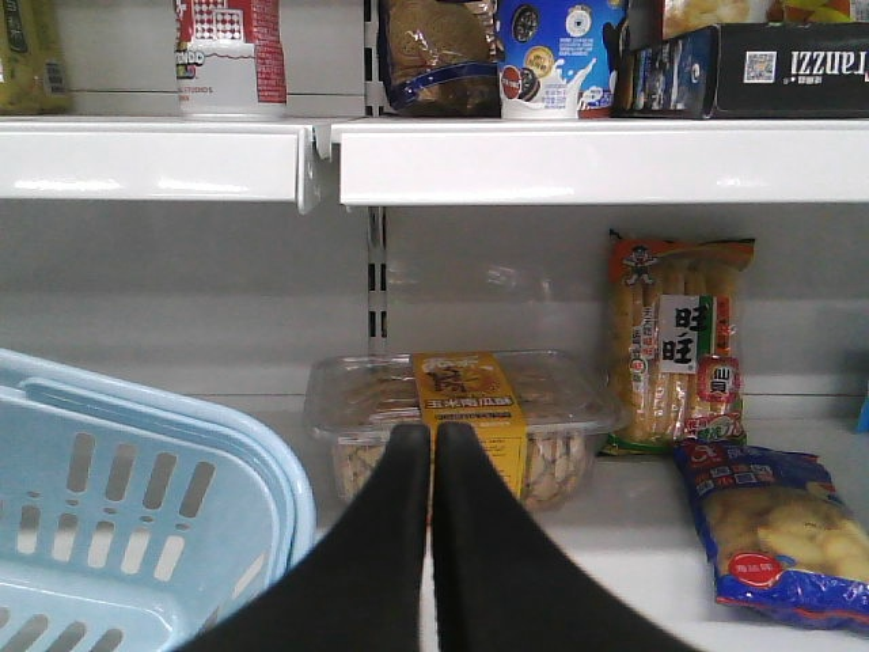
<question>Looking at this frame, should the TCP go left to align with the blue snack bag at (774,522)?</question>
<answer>Nope</answer>
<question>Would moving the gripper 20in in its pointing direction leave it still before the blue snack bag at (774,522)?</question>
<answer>Nope</answer>
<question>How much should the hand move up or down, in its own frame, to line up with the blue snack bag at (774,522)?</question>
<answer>8.8in down</answer>
